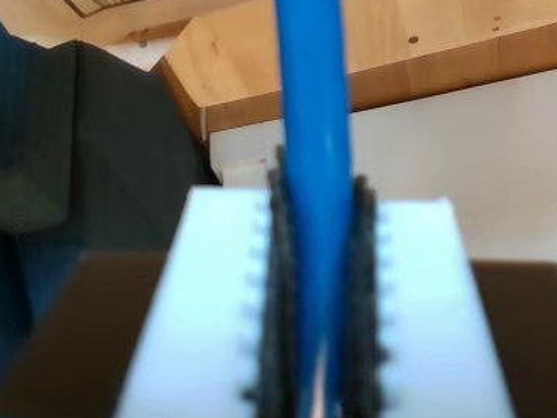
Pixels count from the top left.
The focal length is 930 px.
- Where along the depth axis is the point at (11, 120), counting from the camera? Tell me briefly.
- About 1.11 m.
- I wonder if the point at (413, 179) is further away from the camera than the point at (63, 79).
- Yep
- Could you tell me how far apart the point at (383, 79) and the point at (63, 79) really are? Answer in a sentence.
- I'd say 1.01 m.
- Find the depth of the point at (180, 111). Answer in a sentence.
- I'd estimate 1.93 m.
- Which lies at the greater depth: the point at (511, 91) or the point at (86, 99)? Answer in a sentence.
- I'd go with the point at (511, 91).
- distance camera the point at (383, 79)
Answer in a sentence.
- It's roughly 2.10 m from the lens.
- How far is the point at (413, 179) located from the point at (180, 111)? Answer in a sentence.
- That's roughly 0.51 m.
